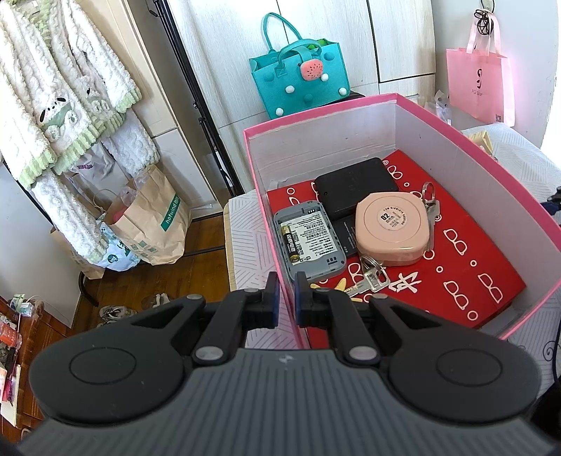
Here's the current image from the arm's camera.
Question: distance camera the point at (432, 320)
[a] 6.9 cm [b] 28.5 cm [c] 58.0 cm [d] 14.0 cm
Answer: a

Question: Determine whether the box near (488, 160) is positioned at a distance of less than 14 cm from the camera.
[a] Yes [b] No
Answer: b

Question: Could you estimate how far the point at (229, 302) is from the camera?
[a] 4.4 cm [b] 18.9 cm [c] 2.1 cm [d] 9.1 cm
Answer: d

Question: Between the box near (488, 160) and the point at (363, 135), what's the distance?
[a] 9.4 cm [b] 32.4 cm [c] 17.5 cm
Answer: c

Question: Is it the point at (325, 168) or the point at (391, 86) that's closer to the camera?
[a] the point at (391, 86) [b] the point at (325, 168)
Answer: b

Question: The point at (125, 237) — depth?
[a] 87.1 cm [b] 46.9 cm
Answer: a

Question: Say whether the point at (449, 208) sits closer to the lens than the point at (363, 135) does.
[a] No [b] Yes
Answer: b

Question: The point at (432, 320) is how far from the point at (391, 86)?
[a] 764.3 cm [b] 222.9 cm [c] 412.8 cm [d] 120.4 cm
Answer: d

